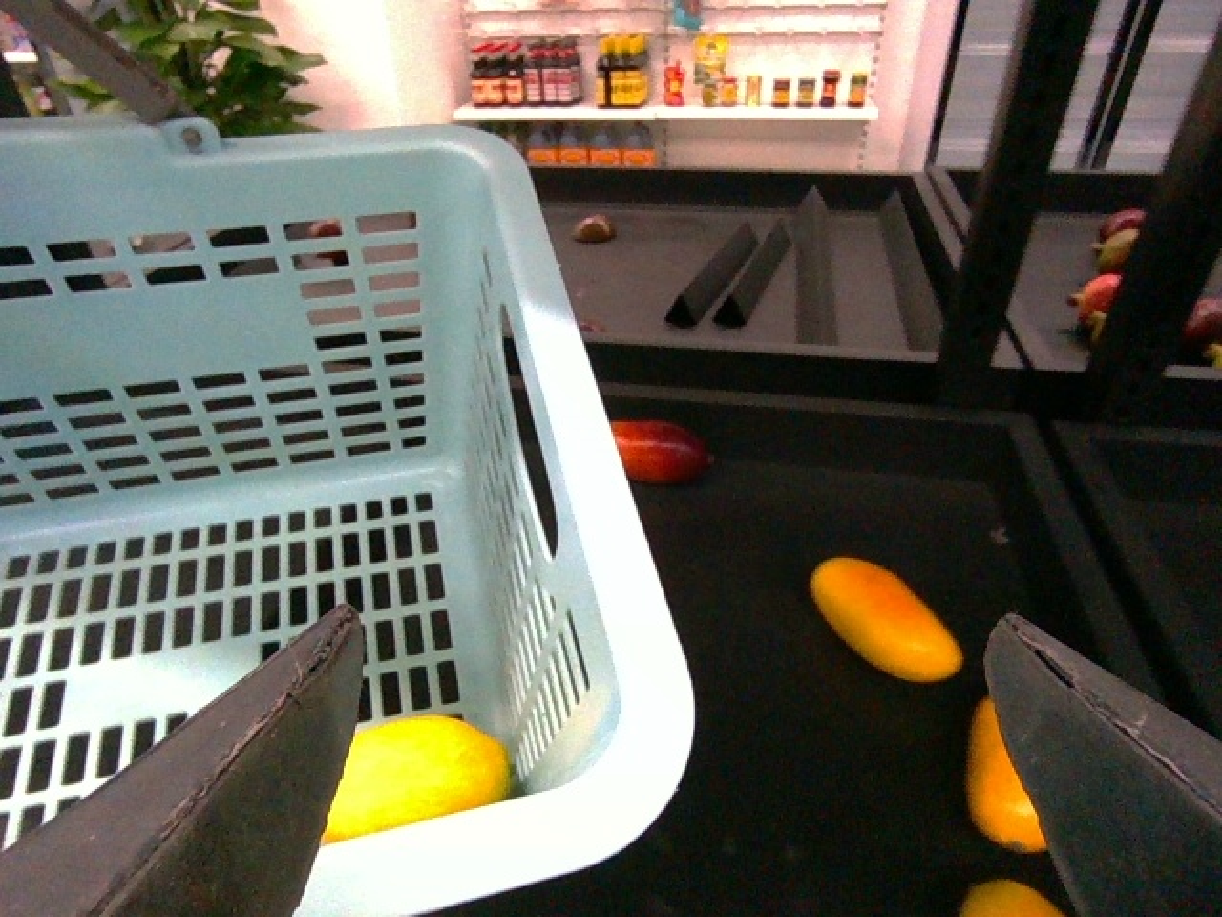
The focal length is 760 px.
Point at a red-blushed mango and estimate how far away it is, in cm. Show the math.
Pixel: (663, 453)
Edge pixels: (660, 421), (660, 484)
Size in pixels = 484 - 421 = 63 px
Real size ~ 5.6 cm
Depth = focal length * real size / size in pixels = 760 * 5.6 / 63 = 67.6 cm
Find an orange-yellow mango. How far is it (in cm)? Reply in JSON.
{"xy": [883, 616], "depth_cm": 56.2}
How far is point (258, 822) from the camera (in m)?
0.075
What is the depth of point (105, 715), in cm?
35.1
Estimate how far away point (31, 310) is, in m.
0.315
